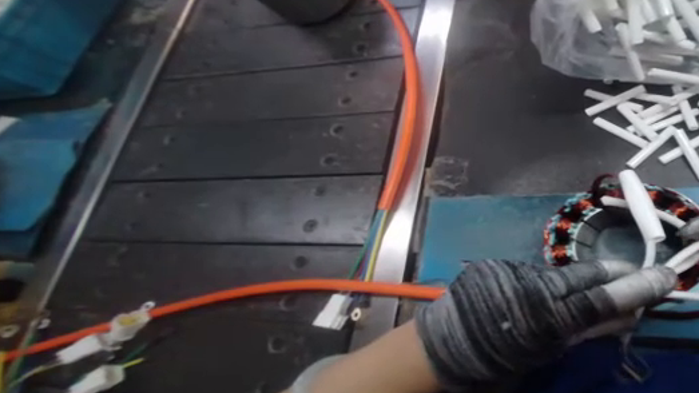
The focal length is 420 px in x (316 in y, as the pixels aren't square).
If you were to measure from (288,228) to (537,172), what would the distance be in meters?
0.294

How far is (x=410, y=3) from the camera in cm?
57.5

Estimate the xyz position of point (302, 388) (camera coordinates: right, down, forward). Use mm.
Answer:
(-24, 154, 302)

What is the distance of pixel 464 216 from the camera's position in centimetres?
40.6

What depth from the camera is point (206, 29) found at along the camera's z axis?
32.23 inches

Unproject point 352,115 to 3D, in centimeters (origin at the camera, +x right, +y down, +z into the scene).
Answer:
(0.4, -13.0, 56.2)

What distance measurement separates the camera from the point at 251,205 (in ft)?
1.968

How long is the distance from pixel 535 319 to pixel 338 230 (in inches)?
12.71

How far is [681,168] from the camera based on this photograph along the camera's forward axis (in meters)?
0.289

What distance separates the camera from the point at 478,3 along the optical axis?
506 mm

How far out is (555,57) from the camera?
0.924 ft

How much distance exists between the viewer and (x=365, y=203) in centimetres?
50.1

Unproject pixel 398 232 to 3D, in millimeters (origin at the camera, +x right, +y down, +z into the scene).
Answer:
(46, 48, 455)

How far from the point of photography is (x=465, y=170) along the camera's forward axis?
42.2 cm
